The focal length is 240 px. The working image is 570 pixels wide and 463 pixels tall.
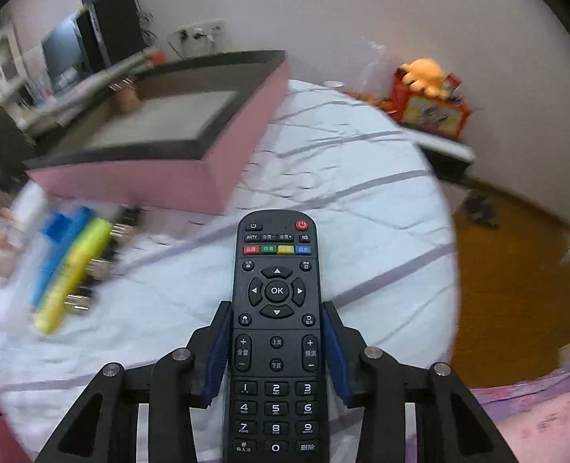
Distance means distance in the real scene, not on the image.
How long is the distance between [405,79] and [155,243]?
1.027 m

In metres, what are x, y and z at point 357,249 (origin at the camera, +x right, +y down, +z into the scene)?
(0.045, 0.011, 0.148)

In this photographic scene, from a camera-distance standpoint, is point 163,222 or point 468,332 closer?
point 163,222

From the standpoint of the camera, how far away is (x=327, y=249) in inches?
5.85

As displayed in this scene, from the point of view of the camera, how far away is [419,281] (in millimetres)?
134

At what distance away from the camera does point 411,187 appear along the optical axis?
182 mm

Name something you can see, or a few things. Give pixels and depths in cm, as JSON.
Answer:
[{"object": "remote", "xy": [277, 332], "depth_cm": 10.4}]

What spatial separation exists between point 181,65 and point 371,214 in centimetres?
33.5

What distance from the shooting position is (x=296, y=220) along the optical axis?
13.8cm

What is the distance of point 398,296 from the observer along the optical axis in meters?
0.129

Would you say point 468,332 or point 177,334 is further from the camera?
point 468,332

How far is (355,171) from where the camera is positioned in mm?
191

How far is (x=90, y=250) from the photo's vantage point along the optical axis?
0.141m

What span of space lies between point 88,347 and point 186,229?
112 mm

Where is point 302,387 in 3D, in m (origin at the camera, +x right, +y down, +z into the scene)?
(0.008, 0.067, 0.089)

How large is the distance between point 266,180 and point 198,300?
0.103m

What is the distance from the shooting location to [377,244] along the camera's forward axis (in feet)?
0.492

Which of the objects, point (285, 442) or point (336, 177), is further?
point (336, 177)
